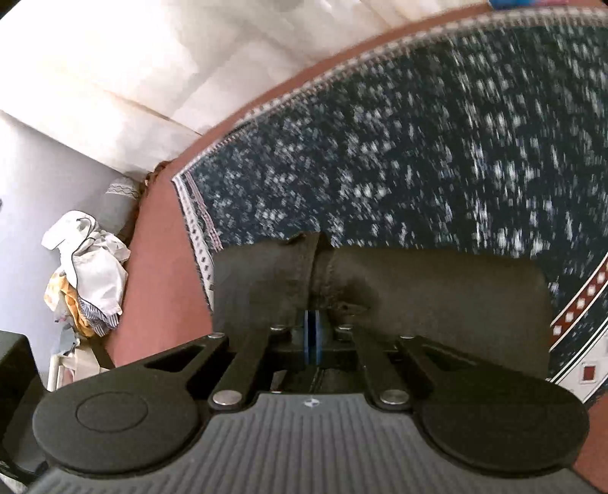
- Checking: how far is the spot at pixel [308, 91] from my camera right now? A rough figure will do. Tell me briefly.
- 17 inches or so.
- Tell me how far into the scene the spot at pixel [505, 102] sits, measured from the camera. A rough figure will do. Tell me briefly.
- 7 inches from the camera.
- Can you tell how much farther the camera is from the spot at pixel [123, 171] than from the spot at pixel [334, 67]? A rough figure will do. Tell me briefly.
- It's 24 inches deeper.
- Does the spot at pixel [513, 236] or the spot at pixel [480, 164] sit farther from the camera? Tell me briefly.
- The spot at pixel [480, 164] is the farther one.
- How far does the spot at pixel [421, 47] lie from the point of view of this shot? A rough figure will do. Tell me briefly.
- 11 inches from the camera.
